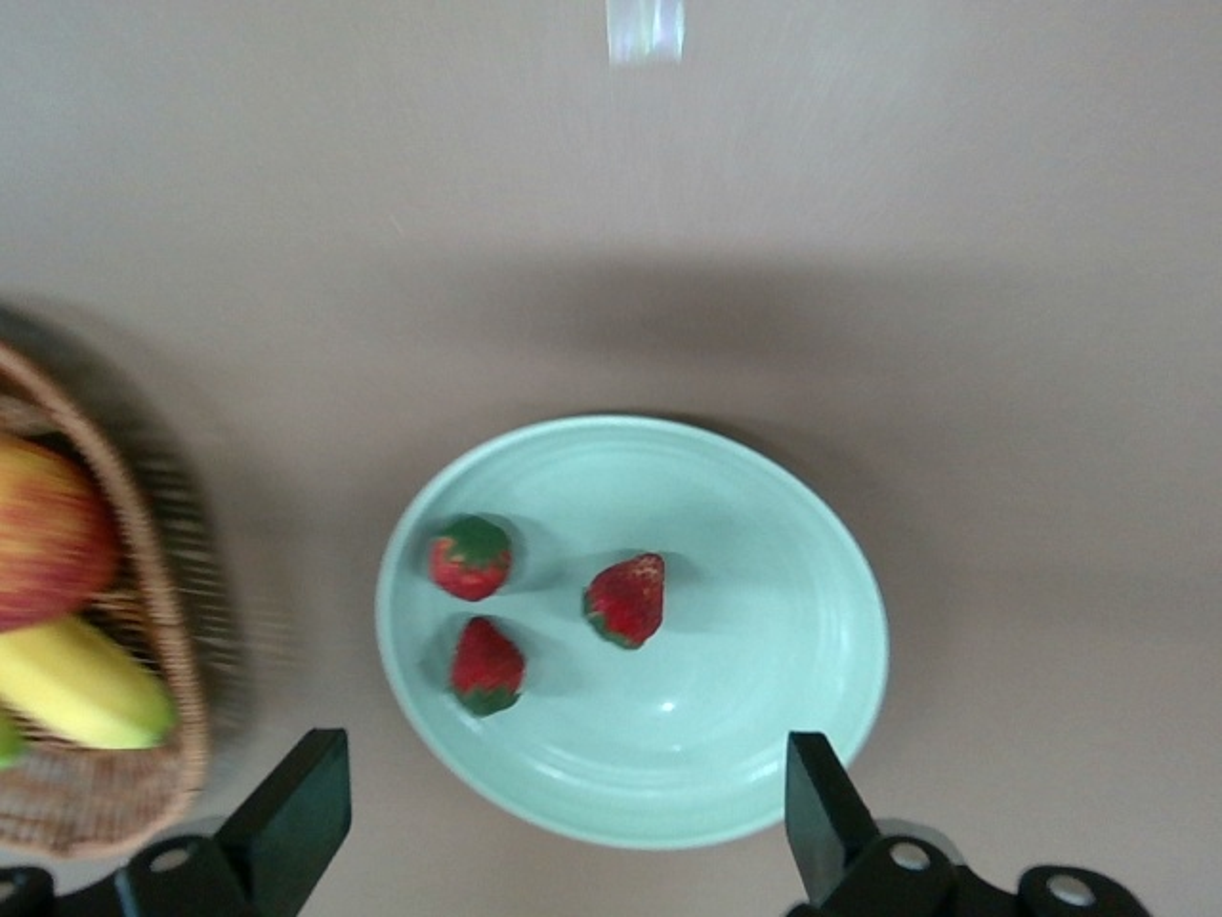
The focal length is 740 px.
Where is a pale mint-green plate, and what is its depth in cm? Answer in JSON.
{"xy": [783, 631], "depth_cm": 29.8}
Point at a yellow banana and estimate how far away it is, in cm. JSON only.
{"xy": [77, 684], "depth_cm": 30.7}
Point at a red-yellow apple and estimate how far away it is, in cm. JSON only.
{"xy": [39, 554], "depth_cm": 26.9}
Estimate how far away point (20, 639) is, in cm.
30.2
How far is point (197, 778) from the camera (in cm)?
33.6
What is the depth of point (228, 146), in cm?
26.2
